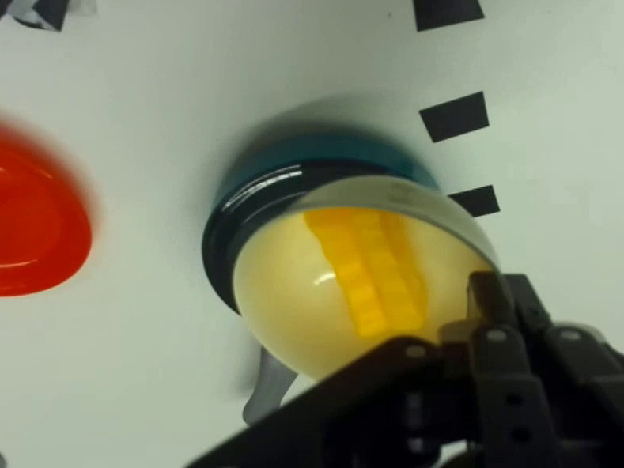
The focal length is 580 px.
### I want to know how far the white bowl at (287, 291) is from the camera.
around 189 mm

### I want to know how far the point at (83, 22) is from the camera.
around 225 mm

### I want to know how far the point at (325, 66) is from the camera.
around 233 mm

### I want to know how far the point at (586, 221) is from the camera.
around 288 mm

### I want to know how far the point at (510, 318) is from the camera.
around 133 mm

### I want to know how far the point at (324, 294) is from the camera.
around 191 mm

